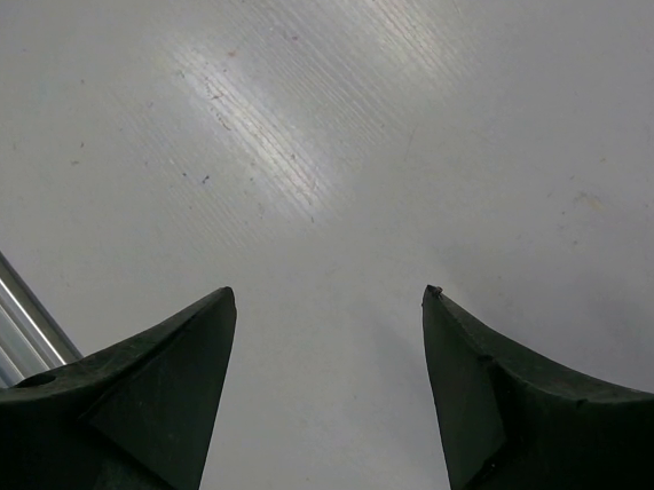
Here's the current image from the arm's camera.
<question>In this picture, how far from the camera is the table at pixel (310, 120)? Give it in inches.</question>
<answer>Approximately 10.4 in.</answer>
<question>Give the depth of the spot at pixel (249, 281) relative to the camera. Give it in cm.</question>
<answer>Approximately 29.5 cm.</answer>
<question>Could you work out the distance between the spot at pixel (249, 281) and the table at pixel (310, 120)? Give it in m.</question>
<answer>Approximately 0.109 m.</answer>
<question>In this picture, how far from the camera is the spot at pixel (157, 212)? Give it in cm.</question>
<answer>Approximately 31.0 cm.</answer>
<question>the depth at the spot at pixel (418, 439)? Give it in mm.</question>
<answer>Approximately 273 mm.</answer>
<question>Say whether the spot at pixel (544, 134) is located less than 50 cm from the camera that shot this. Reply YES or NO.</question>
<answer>YES.</answer>
